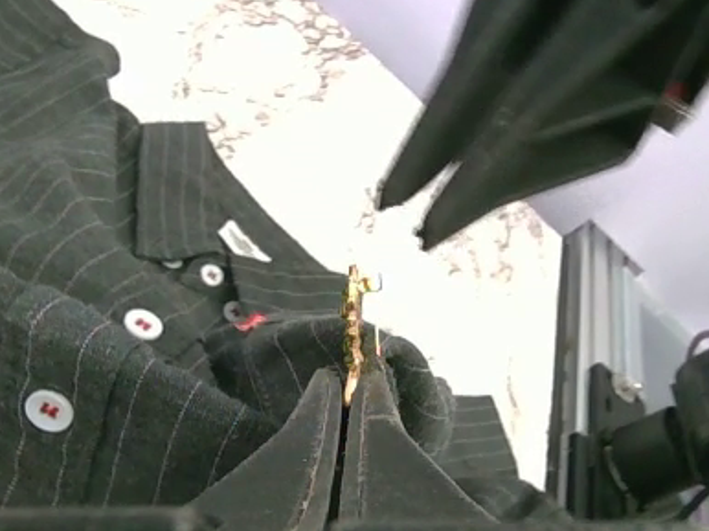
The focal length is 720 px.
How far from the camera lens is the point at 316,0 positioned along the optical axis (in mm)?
690

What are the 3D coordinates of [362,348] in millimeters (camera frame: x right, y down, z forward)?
(2, 17, 147)

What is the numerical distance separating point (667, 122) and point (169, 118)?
0.315m

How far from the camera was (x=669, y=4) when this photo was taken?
165 millimetres

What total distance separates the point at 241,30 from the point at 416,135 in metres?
0.396

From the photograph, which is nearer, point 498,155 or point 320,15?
point 498,155

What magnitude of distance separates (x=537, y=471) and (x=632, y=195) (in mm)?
367

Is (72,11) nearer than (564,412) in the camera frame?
Yes

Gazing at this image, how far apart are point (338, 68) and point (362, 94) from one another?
29 mm

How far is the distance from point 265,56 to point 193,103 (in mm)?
105

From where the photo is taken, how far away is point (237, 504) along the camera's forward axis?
0.266 feet

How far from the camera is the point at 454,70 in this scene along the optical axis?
19.0 centimetres

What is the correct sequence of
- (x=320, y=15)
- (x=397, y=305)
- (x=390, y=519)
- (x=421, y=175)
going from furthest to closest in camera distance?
(x=320, y=15)
(x=397, y=305)
(x=421, y=175)
(x=390, y=519)

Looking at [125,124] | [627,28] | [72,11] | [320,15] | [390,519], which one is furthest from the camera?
[320,15]

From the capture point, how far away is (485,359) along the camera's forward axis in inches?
20.91

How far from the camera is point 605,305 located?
710 mm

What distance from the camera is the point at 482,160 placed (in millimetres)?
185

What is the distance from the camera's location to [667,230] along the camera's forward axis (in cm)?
75.9

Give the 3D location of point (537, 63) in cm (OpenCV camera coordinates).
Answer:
(4.5, -5.0, 17.9)

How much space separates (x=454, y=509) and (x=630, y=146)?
0.559 feet

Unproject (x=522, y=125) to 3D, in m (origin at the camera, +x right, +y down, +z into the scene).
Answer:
(0.042, -0.035, 0.181)

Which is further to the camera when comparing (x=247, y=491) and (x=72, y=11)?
(x=72, y=11)

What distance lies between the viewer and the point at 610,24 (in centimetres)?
17.0
